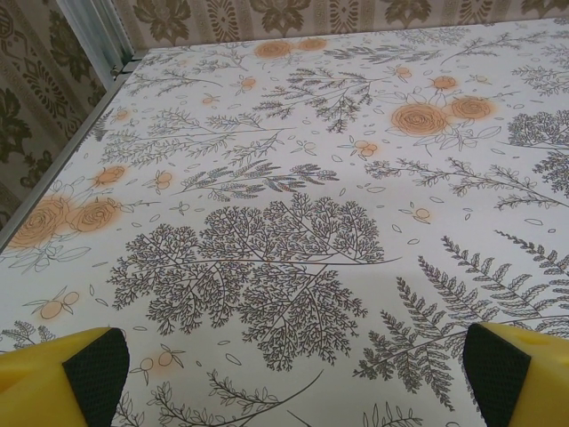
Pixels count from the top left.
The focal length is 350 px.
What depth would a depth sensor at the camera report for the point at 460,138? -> 24.0 cm
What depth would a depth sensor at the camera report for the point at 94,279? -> 20.1 cm
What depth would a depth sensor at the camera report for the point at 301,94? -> 29.8 cm
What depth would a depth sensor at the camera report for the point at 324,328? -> 16.6 cm
